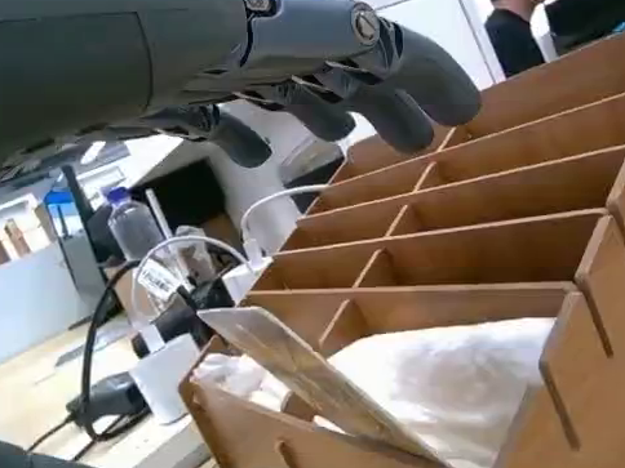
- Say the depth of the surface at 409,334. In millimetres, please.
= 175
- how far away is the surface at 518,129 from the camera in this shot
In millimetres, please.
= 202
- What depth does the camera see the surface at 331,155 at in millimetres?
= 547
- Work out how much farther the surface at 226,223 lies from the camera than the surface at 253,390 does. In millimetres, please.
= 760
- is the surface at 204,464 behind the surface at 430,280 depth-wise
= Yes.
